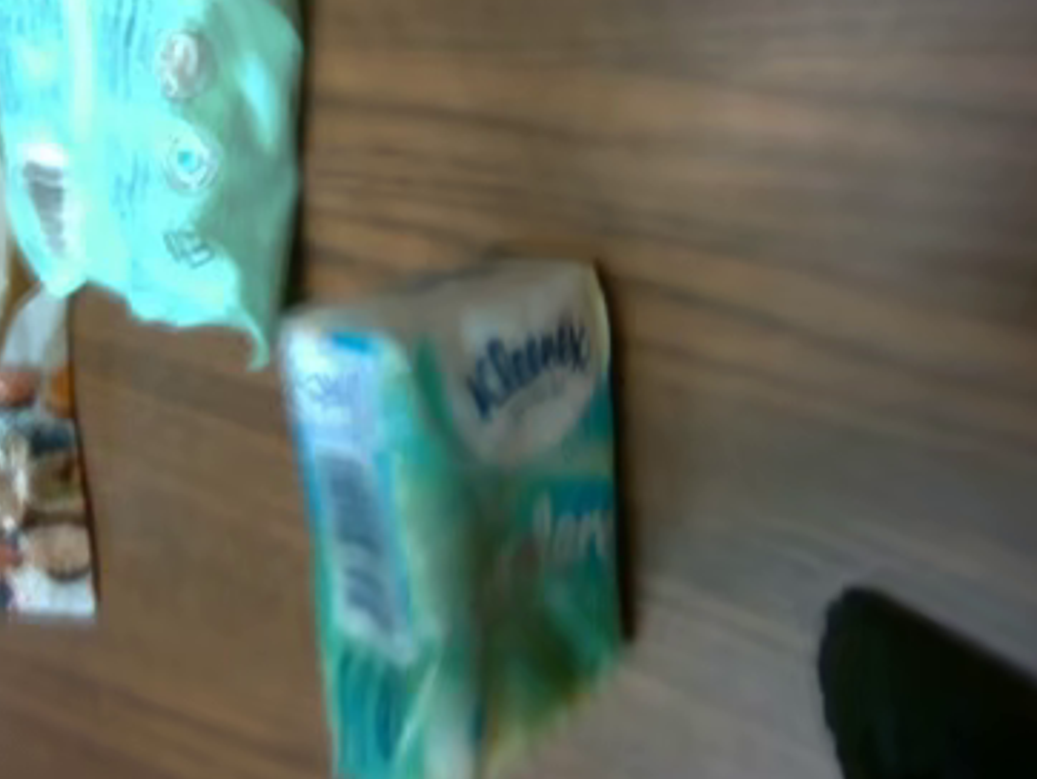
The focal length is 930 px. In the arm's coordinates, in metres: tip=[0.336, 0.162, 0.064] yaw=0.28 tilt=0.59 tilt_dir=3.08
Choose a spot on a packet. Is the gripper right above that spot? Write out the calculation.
Packet: at (448, 376)
Spot straight below the gripper: (612, 432)
Error right in the picture ≈ -0.011 m
Error up in the picture ≈ 0.017 m
Picture right, in the arm's axes = (cos(yaw), sin(yaw)) = (cos(0.28), sin(0.28)) = (0.961, 0.276)
Picture up, in the arm's axes = (-sin(yaw), cos(yaw)) = (-0.276, 0.961)
Move = error right × picture right + error up × picture up = -0.011 × (0.961, 0.276) + 0.017 × (-0.276, 0.961) = (-0.015, 0.013) m
Goal = tip + move = (0.336, 0.162) + (-0.015, 0.013) = (0.321, 0.175) m
Distance to move = √((-0.015)² + 0.013²) = 0.01985 m
Lined up (within 0.02 m)? 0.01985 < 0.02, so yes
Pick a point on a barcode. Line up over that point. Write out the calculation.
Barcode: at (353, 496)
Spot straight below the gripper: (612, 432)
Error right in the picture ≈ -0.022 m
Error up in the picture ≈ -0.001 m
Picture right, in the arm's axes = (cos(yaw), sin(yaw)) = (cos(0.28), sin(0.28)) = (0.961, 0.276)
Picture up, in the arm's axes = (-sin(yaw), cos(yaw)) = (-0.276, 0.961)
Move = error right × picture right + error up × picture up = -0.022 × (0.961, 0.276) + (-0.001) × (-0.276, 0.961) = (-0.021, -0.007) m
Goal = tip + move = (0.336, 0.162) + (-0.021, -0.007) = (0.315, 0.155) m
Distance to move = √((-0.021)² + (-0.007)²) = 0.022 m
Lined up before the move (within 0.02 m)? 0.022 ≥ 0.02, so no
